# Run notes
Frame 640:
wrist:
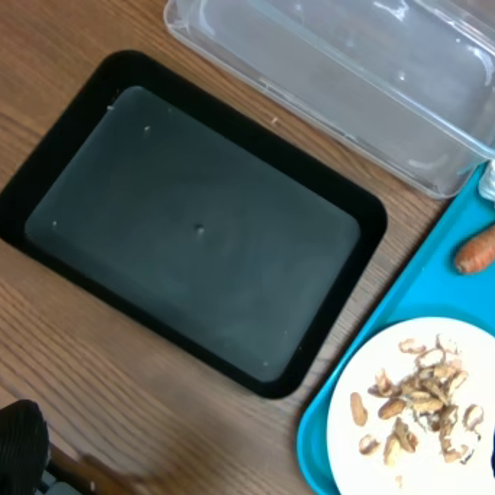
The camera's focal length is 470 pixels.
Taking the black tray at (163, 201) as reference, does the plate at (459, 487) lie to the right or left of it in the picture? right
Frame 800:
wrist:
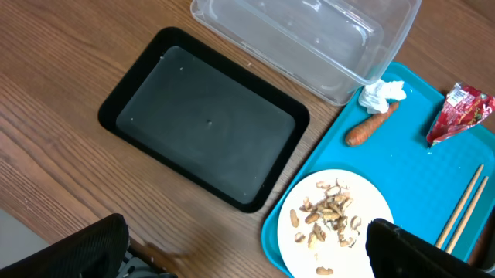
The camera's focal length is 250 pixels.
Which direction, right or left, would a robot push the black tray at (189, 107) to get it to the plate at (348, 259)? right
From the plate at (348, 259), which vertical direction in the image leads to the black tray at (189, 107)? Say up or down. up
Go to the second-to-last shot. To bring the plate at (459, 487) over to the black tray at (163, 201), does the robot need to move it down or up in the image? up
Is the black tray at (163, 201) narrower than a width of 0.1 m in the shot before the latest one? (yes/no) no
